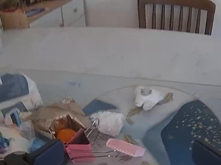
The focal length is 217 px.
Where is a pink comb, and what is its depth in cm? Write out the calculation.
Pixel: (125, 148)
Edges: (107, 141), (144, 154)
Span in the image = √((144 - 107)² + (154 - 141)²) = 39 px
Real span ≈ 5.6 cm
Depth = focal length × real span / span in the image = 217 × 5.6 / 39 = 31.2 cm
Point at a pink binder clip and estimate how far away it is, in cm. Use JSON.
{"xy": [80, 146], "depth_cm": 25.3}
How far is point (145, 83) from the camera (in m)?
0.439
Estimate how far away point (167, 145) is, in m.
0.306
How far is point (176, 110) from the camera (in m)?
0.368
